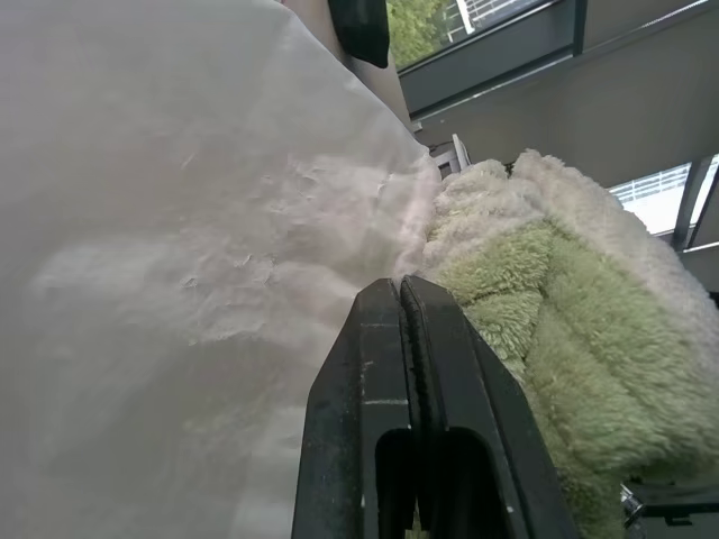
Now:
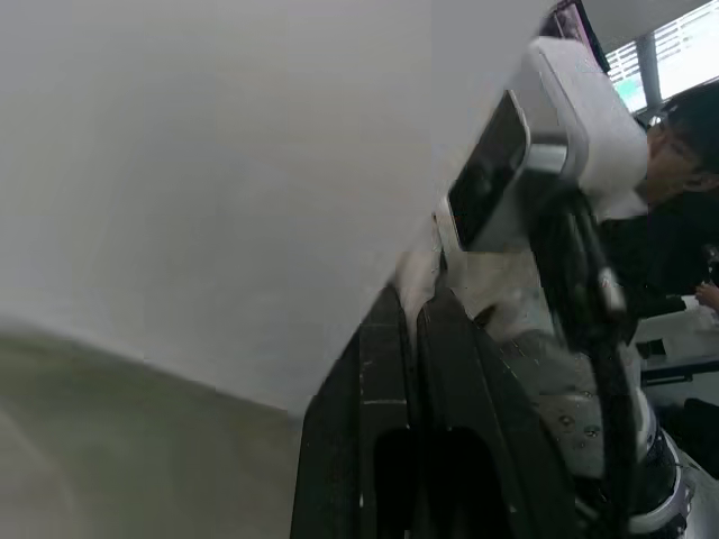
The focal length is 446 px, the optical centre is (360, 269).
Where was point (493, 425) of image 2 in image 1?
on the gripper
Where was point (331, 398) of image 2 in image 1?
on the gripper
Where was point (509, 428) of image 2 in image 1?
on the gripper
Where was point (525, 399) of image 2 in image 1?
on the gripper
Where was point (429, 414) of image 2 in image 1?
on the gripper
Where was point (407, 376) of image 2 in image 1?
on the gripper
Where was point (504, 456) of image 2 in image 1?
on the gripper
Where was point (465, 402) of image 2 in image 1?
on the gripper
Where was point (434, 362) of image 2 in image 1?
on the gripper
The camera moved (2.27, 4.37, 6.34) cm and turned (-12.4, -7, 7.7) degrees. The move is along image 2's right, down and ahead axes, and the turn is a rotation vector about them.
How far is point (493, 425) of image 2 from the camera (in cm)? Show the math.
In image 1: it moves with the camera, so can't triangulate
Estimated depth ≈ 6.0 cm
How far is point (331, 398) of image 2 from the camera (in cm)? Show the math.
In image 1: it moves with the camera, so can't triangulate
Estimated depth ≈ 6.6 cm
